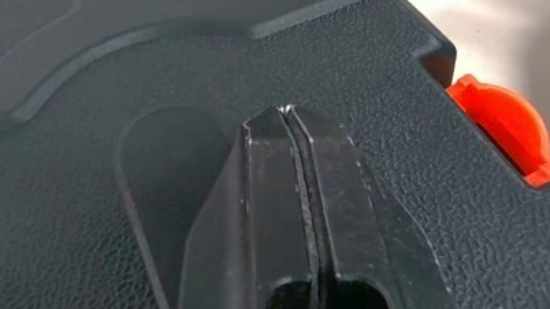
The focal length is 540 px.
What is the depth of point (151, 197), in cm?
10.0
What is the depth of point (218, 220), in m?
0.069
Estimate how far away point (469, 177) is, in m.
0.101
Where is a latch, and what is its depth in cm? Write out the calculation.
Pixel: (501, 127)
Edges: (493, 142), (533, 107)
Apparent size = sqrt((533 - 493)^2 + (142 - 107)^2) = 53 px
Actual size: about 1.0 cm
Distance from the camera = focal length * actual size / apparent size = 540 * 1.0 / 53 = 10.2 cm
